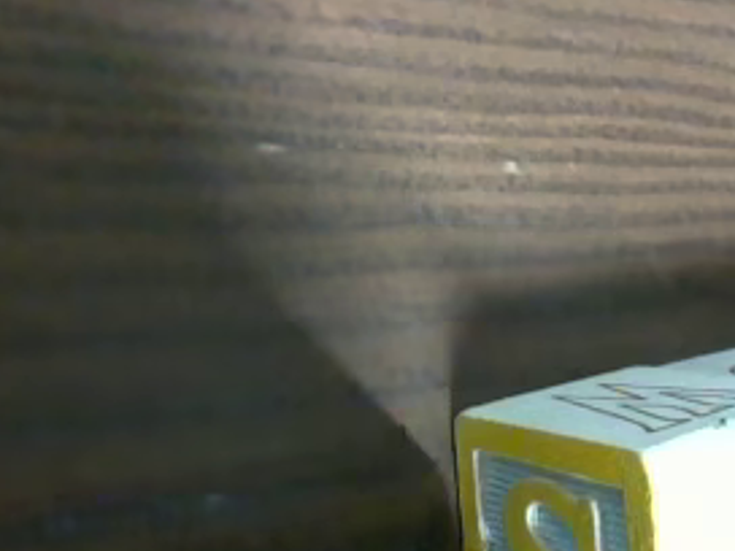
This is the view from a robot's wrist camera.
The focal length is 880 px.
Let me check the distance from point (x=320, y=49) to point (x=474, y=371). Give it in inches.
1.6 inches

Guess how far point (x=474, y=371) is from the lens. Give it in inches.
4.0 inches

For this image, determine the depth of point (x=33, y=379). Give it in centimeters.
7.9 centimeters

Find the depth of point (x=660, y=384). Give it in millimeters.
103 millimeters

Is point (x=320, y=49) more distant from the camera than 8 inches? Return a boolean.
false

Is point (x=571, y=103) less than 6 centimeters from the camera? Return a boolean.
false

